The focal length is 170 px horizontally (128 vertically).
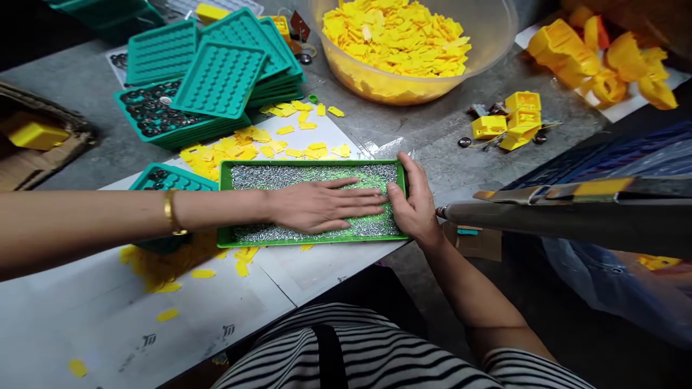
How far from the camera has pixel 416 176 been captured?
0.216 metres

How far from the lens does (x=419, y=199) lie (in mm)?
209

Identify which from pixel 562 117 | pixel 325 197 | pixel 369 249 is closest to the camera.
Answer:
pixel 325 197

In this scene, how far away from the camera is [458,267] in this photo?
0.737ft

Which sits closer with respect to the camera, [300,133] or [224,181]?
[224,181]

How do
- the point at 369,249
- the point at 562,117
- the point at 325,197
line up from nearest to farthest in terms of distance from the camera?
the point at 325,197, the point at 369,249, the point at 562,117

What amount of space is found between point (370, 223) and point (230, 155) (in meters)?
0.249

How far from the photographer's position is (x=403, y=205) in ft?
0.686

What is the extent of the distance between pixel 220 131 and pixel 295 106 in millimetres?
125

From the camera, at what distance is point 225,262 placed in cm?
25.0

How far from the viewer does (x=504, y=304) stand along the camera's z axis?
0.230 m

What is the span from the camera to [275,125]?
0.913 ft

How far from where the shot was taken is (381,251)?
0.878ft

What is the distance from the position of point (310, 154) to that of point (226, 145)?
0.403ft

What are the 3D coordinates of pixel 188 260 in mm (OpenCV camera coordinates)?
(-223, 120, 240)

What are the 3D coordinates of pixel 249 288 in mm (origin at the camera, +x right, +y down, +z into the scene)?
(-142, 176, 248)

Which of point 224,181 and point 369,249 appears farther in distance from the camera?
point 369,249

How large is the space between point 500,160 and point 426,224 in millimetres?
235

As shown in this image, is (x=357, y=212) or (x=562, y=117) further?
(x=562, y=117)

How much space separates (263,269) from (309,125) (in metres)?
0.298

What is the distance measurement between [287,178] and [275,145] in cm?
7.8

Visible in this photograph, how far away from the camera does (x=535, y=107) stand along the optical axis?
0.304 meters

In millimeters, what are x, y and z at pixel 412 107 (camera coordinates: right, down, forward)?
(108, -199, 302)
